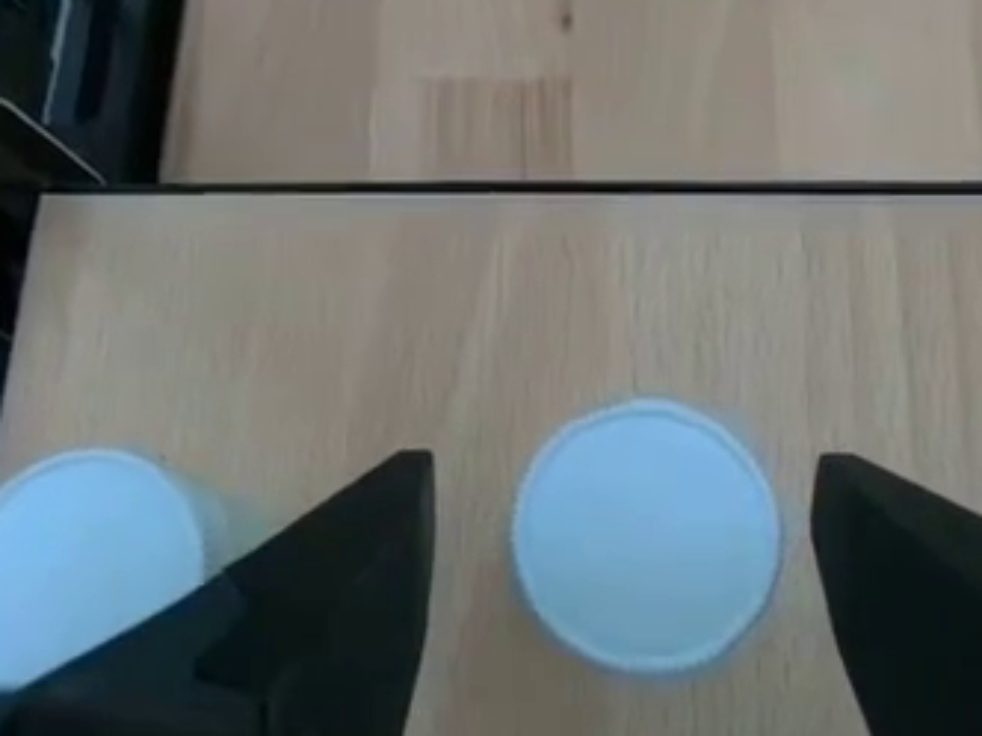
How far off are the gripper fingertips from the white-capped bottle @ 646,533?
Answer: 16mm.
